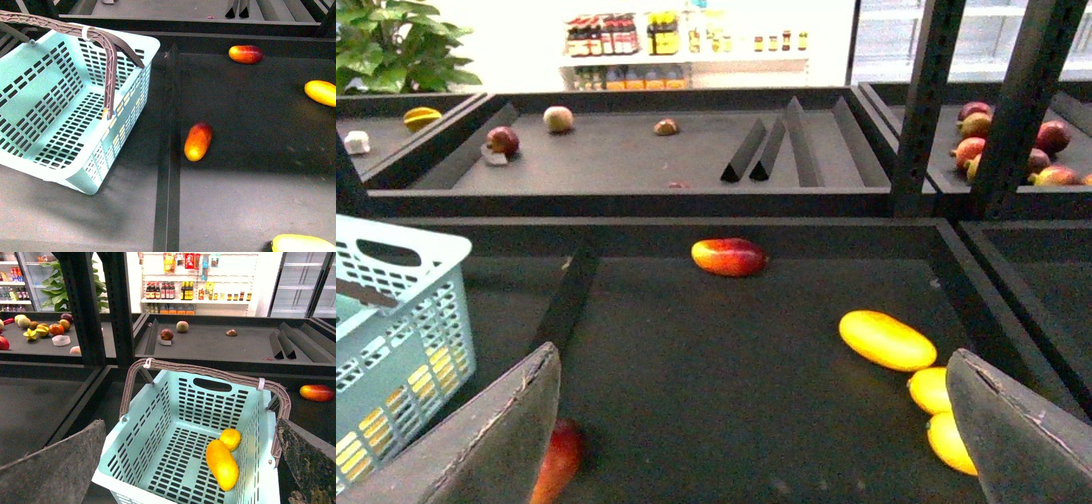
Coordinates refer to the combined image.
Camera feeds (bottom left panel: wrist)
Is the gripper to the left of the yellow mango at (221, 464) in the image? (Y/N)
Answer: Y
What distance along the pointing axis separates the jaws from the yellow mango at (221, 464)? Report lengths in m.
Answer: 0.250 m
